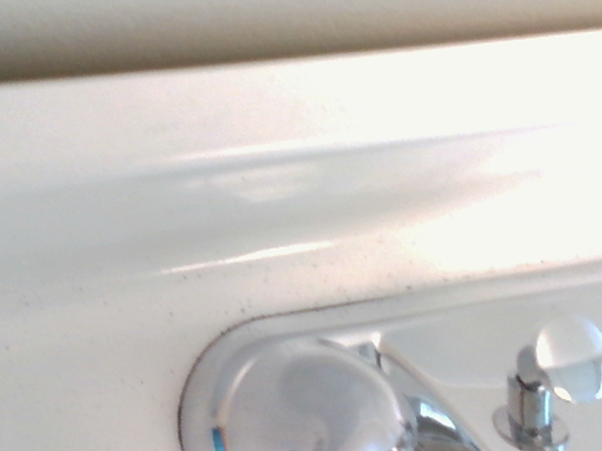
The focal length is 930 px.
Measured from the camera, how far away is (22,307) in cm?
25.3

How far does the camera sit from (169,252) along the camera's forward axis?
0.867 feet

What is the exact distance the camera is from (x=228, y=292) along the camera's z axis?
0.271 m

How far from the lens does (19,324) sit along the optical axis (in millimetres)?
252

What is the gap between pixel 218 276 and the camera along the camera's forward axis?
27.1 centimetres

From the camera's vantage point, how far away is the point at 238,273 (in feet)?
0.894
